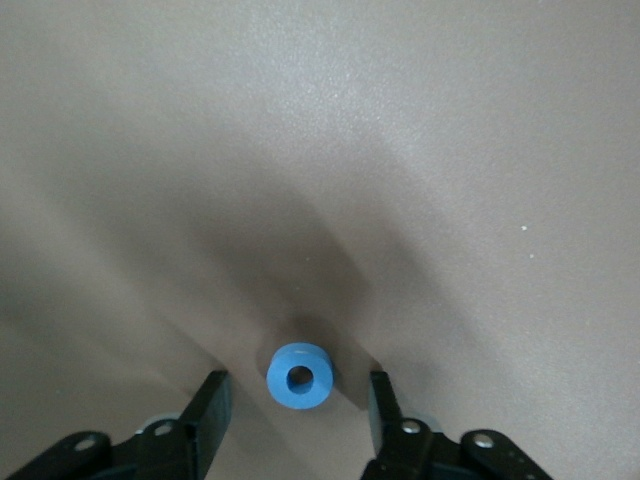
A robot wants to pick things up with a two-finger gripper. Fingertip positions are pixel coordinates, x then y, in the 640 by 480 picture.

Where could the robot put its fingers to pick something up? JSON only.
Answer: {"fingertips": [[240, 367], [360, 377]]}

